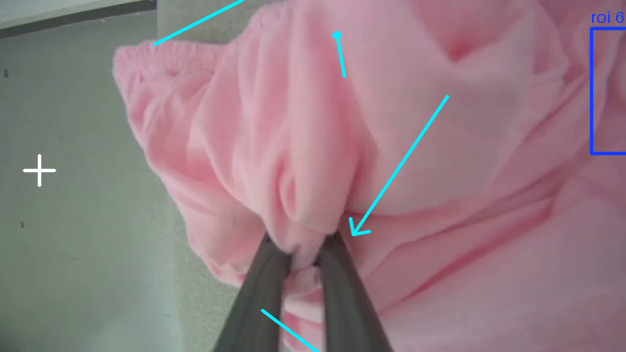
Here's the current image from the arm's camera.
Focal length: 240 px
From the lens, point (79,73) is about 57.6 cm away.
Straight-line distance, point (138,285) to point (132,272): 3.8 cm.
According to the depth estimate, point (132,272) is 59.1 cm from the camera.
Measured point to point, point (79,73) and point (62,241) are 47.3 cm apart.
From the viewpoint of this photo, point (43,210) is 64.1 cm away.
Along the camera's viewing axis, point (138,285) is 59.0 cm out.
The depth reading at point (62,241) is 64.9 cm.
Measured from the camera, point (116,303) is 61.6 cm away.
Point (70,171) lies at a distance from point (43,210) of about 16.9 cm.
